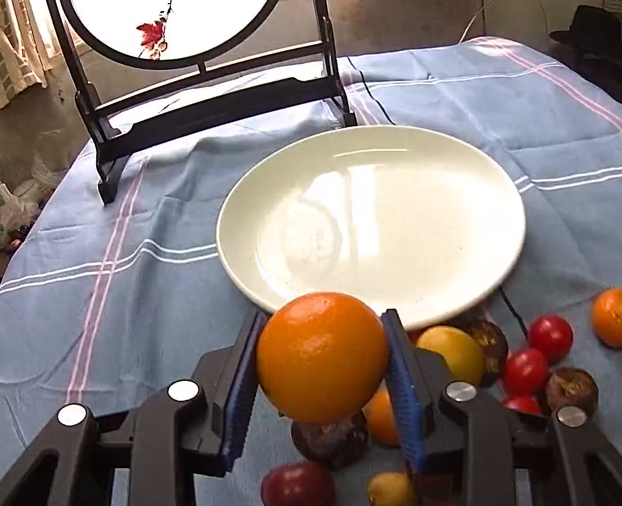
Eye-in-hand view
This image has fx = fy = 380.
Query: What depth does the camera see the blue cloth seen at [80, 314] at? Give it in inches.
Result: 12.0
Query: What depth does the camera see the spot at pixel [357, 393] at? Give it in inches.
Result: 3.6
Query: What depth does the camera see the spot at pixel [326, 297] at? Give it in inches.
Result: 4.1
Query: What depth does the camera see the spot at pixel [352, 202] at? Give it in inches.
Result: 13.7
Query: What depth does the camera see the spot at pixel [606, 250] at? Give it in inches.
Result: 10.0
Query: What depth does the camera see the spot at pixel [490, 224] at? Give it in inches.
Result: 11.4
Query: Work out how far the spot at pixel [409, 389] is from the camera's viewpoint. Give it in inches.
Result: 3.3
